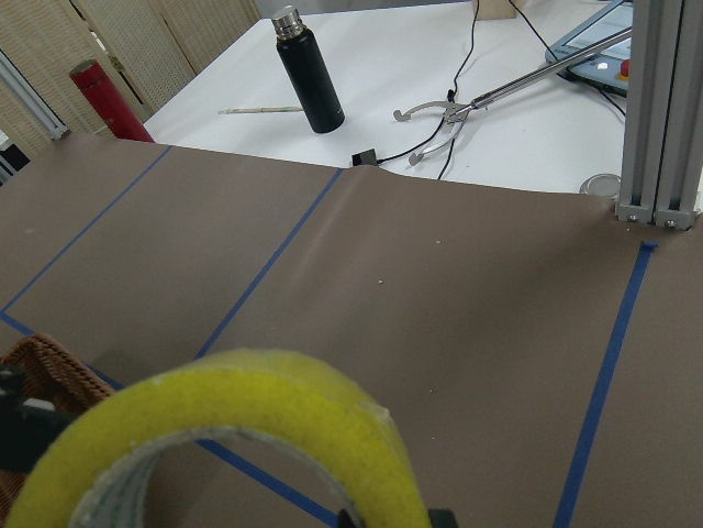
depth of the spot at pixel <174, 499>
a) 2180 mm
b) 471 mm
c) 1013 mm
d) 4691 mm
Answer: b) 471 mm
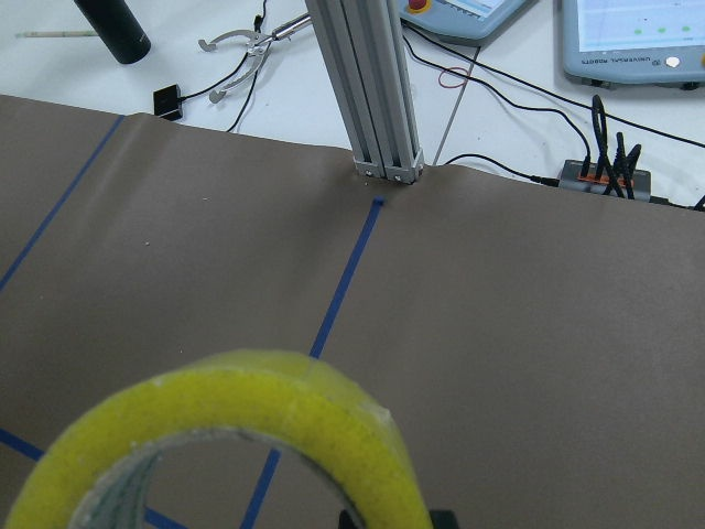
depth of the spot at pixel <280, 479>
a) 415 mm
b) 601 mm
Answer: a) 415 mm
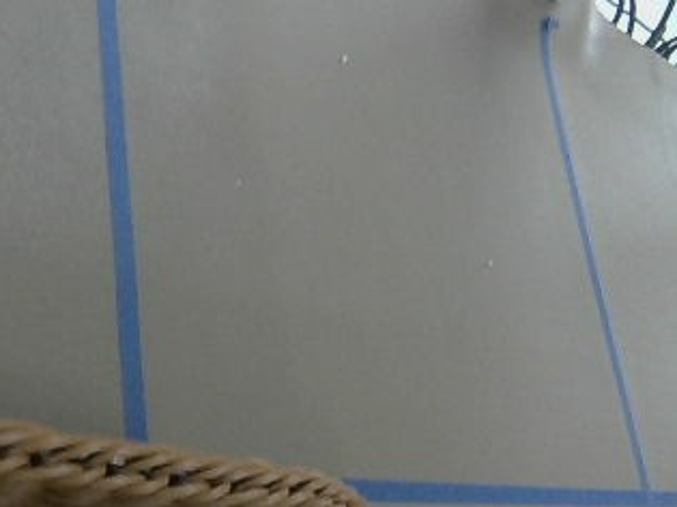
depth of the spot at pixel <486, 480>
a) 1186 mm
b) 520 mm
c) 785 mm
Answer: b) 520 mm
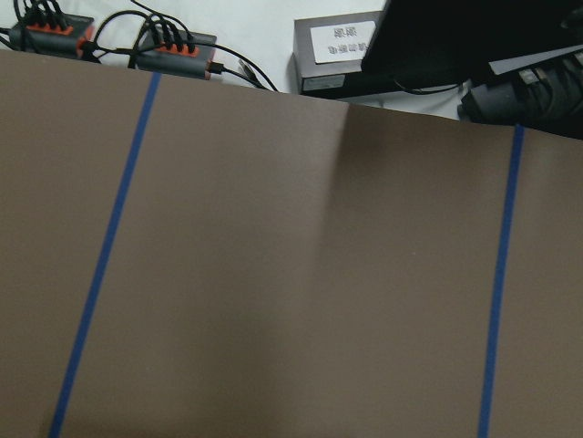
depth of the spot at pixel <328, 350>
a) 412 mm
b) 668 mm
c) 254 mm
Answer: a) 412 mm
